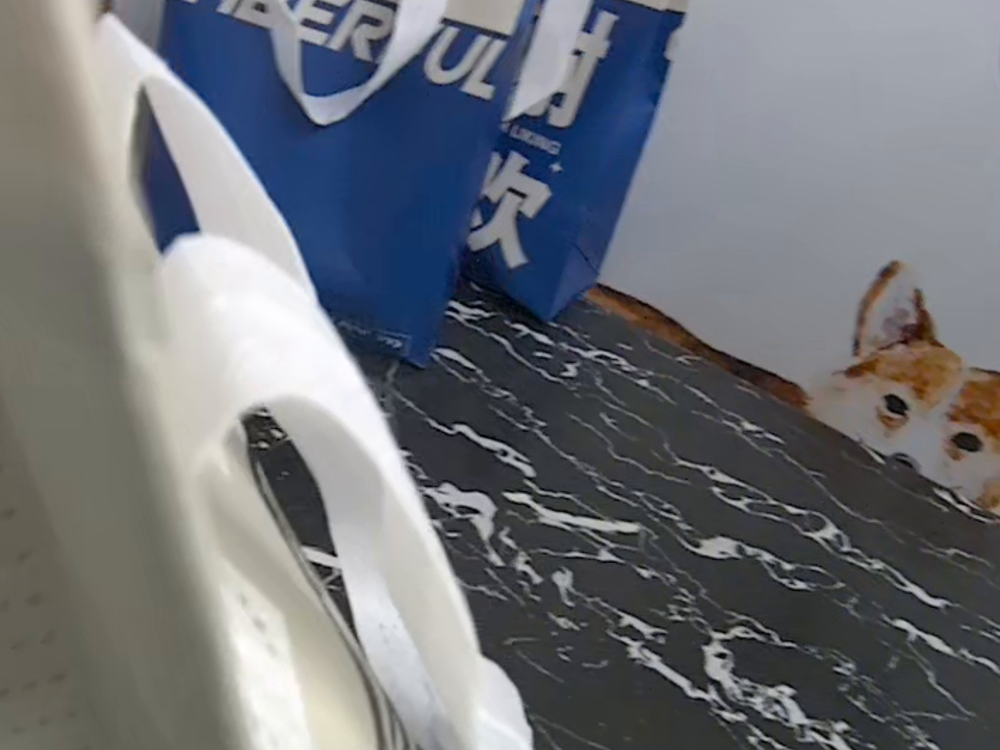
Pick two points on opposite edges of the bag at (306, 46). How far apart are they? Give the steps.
Physical size ≈ 18.4 cm
Endpoints: (165, 5), (502, 103)
Size in the image = √((502 - 165)² + (103 - 5)²) = 351 px
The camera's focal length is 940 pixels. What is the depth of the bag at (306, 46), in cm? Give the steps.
Depth = focal length × physical size / size in the image = 940 × 18.4 / 351 = 49.3 cm
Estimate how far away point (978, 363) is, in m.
0.610
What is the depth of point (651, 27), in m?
0.571
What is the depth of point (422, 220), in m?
0.510
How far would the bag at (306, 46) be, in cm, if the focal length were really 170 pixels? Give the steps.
Depth = focal length × physical size / size in the image = 170 × 18.4 / 351 = 8.9 cm
